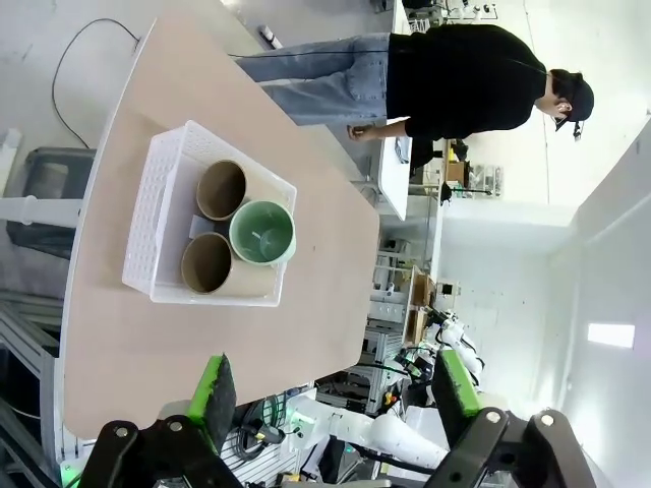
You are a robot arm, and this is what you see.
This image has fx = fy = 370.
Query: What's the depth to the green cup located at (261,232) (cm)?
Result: 52
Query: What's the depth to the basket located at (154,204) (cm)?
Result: 41
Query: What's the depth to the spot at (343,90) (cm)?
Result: 131
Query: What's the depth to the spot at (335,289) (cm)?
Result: 105
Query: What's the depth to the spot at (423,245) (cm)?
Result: 488
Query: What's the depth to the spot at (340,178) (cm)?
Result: 101
